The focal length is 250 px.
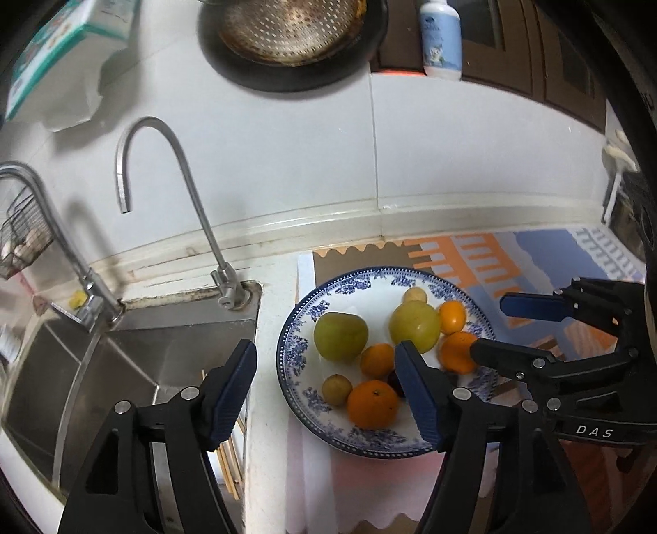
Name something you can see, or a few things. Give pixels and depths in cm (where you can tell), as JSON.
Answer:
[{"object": "colander pan", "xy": [286, 32]}, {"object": "small orange", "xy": [376, 360], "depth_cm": 20.1}, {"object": "bottle", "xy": [441, 37]}, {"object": "steel sink", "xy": [123, 361], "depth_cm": 27.8}]

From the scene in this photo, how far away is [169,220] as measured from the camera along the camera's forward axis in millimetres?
345

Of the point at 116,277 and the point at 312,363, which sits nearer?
the point at 312,363

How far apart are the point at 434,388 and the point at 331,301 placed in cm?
20.8

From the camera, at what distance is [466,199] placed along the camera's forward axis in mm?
359

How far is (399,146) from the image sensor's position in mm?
305

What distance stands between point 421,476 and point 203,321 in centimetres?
31.8

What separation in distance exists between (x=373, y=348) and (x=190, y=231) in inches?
13.14

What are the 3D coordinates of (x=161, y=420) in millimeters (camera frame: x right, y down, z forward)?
(-55, 47, 62)

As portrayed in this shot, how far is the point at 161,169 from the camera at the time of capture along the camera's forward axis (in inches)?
11.33

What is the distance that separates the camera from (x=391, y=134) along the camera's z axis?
0.29 metres

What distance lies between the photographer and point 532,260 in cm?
30.2

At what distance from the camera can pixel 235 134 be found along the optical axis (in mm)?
276

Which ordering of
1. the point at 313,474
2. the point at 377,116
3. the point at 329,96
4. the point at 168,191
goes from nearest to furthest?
the point at 313,474 < the point at 329,96 < the point at 377,116 < the point at 168,191

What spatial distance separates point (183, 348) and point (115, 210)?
27.5 cm

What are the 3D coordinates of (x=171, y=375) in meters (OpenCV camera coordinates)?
(-0.195, 0.122, 0.259)

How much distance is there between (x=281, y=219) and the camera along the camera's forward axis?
1.202 ft

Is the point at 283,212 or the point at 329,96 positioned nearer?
the point at 329,96
